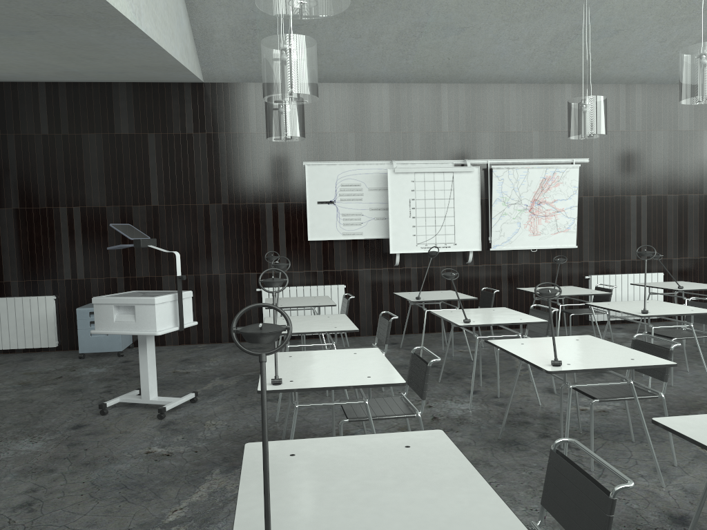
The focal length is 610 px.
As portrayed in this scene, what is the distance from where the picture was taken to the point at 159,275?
7579mm

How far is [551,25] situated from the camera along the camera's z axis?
6.88 meters

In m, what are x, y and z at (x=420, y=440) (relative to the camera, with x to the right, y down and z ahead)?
(0.23, 0.60, 2.10)

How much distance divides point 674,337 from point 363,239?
386 centimetres

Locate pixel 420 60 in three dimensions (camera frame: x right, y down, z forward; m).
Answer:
(0.81, -2.48, 7.41)

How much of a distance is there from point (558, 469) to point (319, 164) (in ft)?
20.4

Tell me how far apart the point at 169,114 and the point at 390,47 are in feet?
9.19

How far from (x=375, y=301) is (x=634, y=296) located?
356 centimetres

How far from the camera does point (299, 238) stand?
777 cm

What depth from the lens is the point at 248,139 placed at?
765 cm

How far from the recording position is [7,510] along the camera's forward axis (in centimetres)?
315

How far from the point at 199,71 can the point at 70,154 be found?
6.15ft

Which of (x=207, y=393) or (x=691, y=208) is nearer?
(x=207, y=393)

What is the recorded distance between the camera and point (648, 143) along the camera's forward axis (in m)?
8.33

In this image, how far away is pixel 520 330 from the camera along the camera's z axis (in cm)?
477

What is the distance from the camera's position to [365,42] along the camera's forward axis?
22.9 ft

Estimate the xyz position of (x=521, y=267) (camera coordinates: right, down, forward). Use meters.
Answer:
(2.24, 0.03, 8.17)

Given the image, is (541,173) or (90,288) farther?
(541,173)

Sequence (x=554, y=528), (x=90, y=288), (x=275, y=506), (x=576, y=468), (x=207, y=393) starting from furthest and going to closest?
(x=90, y=288) → (x=207, y=393) → (x=554, y=528) → (x=576, y=468) → (x=275, y=506)

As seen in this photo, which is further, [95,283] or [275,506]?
[95,283]

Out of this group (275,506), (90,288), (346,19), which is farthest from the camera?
(90,288)

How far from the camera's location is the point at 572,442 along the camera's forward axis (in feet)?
6.37

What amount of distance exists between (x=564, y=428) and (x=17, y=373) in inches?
212
